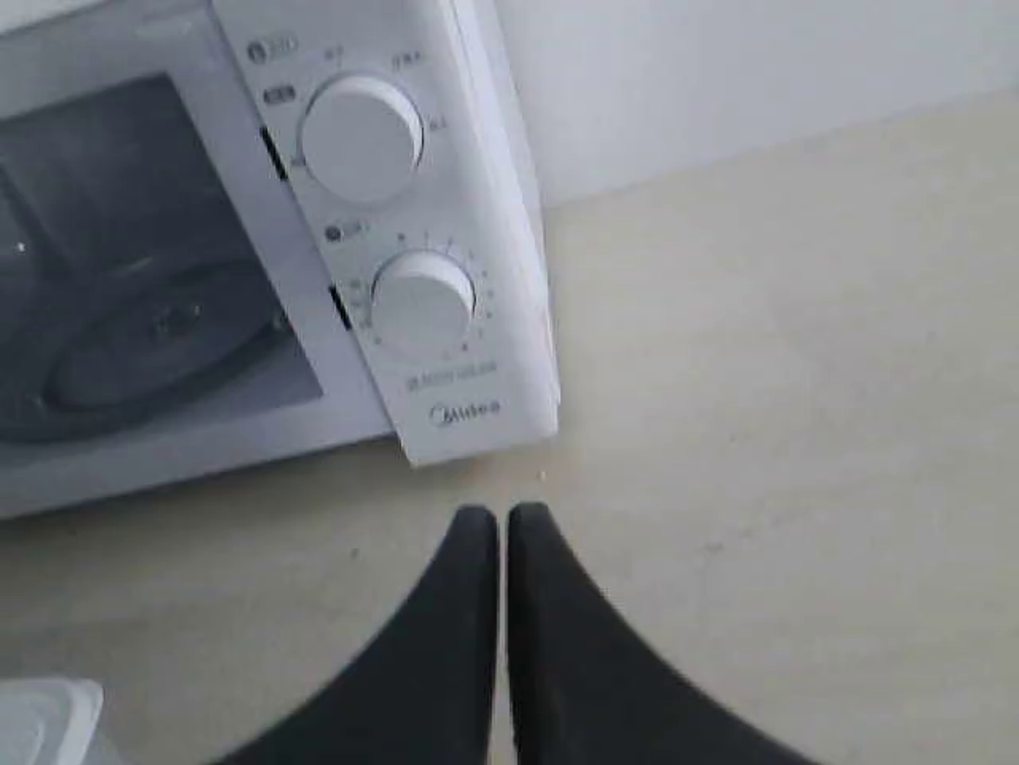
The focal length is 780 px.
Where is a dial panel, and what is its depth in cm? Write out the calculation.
Pixel: (408, 289)
Edges: (315, 243), (505, 164)
Apparent size = sqrt((505 - 315)^2 + (243 - 164)^2) = 206 px
True size ≈ 8.7 cm
Distance = focal length * true size / apparent size = 780 * 8.7 / 206 = 32.9 cm
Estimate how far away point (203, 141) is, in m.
0.334
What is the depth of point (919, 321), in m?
0.412
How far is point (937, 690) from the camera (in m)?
0.259
